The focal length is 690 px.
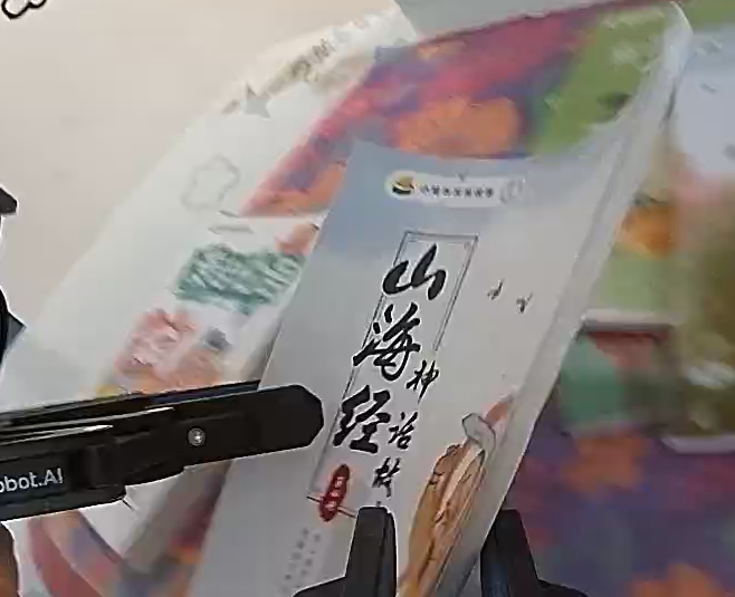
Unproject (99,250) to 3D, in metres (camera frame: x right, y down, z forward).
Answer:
(-0.303, -0.058, 0.741)

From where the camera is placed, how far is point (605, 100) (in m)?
0.32

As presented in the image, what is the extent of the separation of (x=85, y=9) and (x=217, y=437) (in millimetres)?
1654

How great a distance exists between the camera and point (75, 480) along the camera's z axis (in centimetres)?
15.0

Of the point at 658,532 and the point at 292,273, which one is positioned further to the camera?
the point at 292,273

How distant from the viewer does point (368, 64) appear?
62.4 centimetres

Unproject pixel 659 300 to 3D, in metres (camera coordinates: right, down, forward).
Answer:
(0.101, 0.000, 0.225)

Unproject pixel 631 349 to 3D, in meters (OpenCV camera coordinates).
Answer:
(0.093, 0.017, 0.231)

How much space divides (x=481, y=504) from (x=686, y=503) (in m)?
0.10

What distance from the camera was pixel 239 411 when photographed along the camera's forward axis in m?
0.19

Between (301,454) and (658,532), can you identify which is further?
(301,454)

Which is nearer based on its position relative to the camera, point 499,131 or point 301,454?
point 301,454

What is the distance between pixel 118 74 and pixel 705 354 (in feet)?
5.48

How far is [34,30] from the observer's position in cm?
143.0

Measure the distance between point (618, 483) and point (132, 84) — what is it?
1671mm

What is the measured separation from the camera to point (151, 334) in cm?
42.7

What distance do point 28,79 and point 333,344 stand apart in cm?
156.3

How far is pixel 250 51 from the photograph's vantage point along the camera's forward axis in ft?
5.89

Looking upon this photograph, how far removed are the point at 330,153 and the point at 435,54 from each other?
12.1cm

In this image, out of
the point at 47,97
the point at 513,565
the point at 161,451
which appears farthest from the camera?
the point at 47,97

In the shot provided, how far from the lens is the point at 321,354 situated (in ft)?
0.72

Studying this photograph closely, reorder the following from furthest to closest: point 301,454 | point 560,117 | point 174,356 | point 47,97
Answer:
point 47,97 > point 174,356 > point 560,117 > point 301,454

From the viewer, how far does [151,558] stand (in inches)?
11.90
